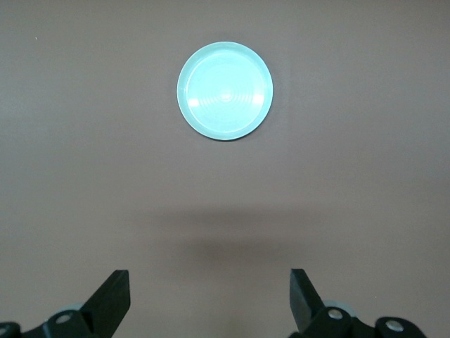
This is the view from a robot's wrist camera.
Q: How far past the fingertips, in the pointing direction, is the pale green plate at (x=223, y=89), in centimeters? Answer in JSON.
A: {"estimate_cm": 38.9}
